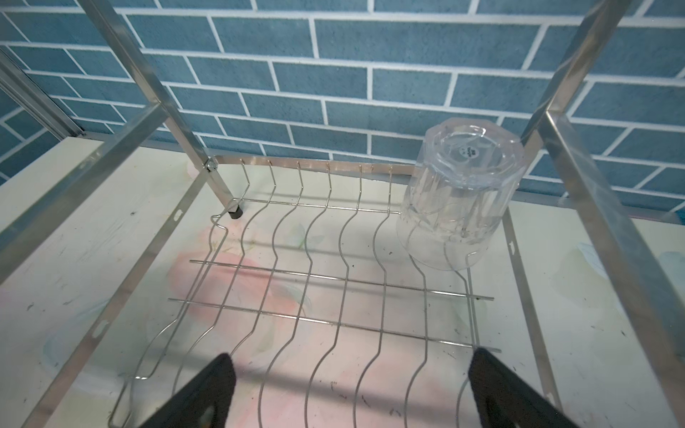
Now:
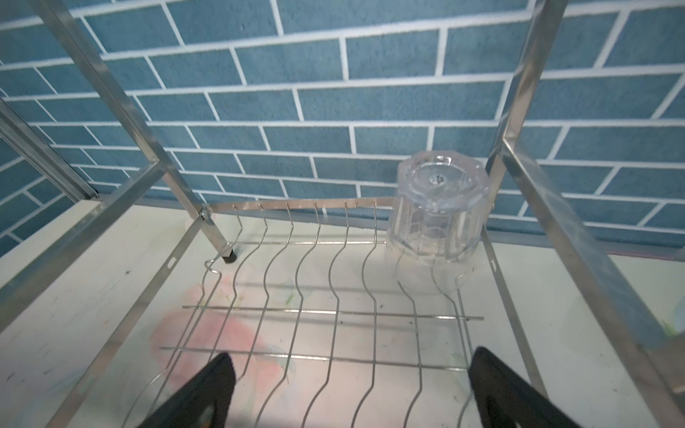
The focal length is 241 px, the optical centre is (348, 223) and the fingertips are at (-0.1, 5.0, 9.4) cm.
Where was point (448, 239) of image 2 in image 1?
[468, 217]
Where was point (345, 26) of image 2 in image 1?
out of view
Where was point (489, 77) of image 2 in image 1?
[524, 20]
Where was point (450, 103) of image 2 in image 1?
[479, 47]
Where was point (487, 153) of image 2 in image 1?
[508, 108]
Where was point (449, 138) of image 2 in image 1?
[471, 87]
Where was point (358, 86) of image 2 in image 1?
[383, 20]
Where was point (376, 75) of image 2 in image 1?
[404, 8]
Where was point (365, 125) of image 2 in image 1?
[385, 67]
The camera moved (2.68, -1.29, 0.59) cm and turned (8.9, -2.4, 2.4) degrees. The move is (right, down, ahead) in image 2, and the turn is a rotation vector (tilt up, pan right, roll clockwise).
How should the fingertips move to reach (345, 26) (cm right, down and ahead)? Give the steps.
Match in image 1: out of view, so can't triangulate
Depth by eye ≈ 22.4 cm
Right of the camera ≈ -0.3 cm
Down from the camera ≈ -17.2 cm
Offset = (right, down, depth) - fingertips = (-0.3, -17.2, 22.4) - (-0.1, 5.0, 9.4) = (-0.2, -22.2, 13.0) cm
Is that point where the fingertips would close? no
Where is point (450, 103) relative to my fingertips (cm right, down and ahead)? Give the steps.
Match in image 1: (479, 47)
Lens distortion: small
Without the rotation = (479, 47) rotated by (-8.9, 2.4, -2.4) degrees = (473, 91)
Parallax in x = 473 - 450 = 23 px
Pixels from centre = 473 - 348 = 125 px
Depth = (focal length · move right - pixels from centre · move ahead) / parallax = (241 · 2.68 - 125 · 0.59) / 23 = (645.88 - 73.75) / 23 = 572.13 / 23 = 24.9 cm
Right of the camera ≈ 10.6 cm
Down from the camera ≈ -11.7 cm
Offset = (right, down, depth) - fingertips = (10.6, -11.7, 24.9) - (-0.1, 5.0, 9.4) = (10.7, -16.7, 15.5) cm
Is that point where the fingertips would close? no
